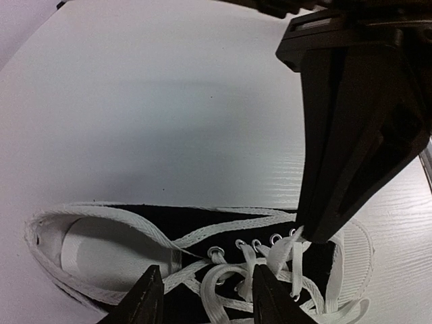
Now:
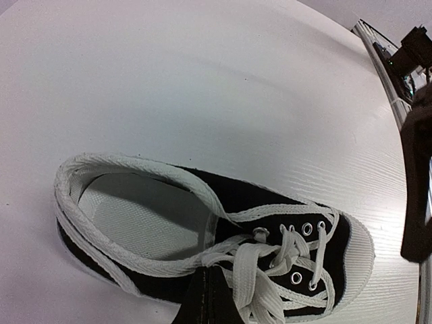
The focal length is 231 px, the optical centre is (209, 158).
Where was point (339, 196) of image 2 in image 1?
hidden
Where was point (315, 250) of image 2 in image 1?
[290, 260]
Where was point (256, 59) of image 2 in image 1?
[221, 73]
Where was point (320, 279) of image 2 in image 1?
[303, 289]
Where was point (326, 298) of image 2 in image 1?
[314, 307]
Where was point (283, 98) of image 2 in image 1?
[254, 105]
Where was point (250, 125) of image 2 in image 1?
[220, 142]
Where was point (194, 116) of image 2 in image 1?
[163, 147]
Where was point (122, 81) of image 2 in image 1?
[95, 129]
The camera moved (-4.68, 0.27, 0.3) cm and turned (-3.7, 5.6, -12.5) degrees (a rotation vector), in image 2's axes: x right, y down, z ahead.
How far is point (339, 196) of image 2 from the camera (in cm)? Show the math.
Same point in image 1: hidden, so can't triangulate
Depth ≈ 21.9 cm
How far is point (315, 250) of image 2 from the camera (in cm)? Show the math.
Same point in image 1: (290, 260)
Lens distortion: too large to triangulate
Depth ≈ 13.4 cm
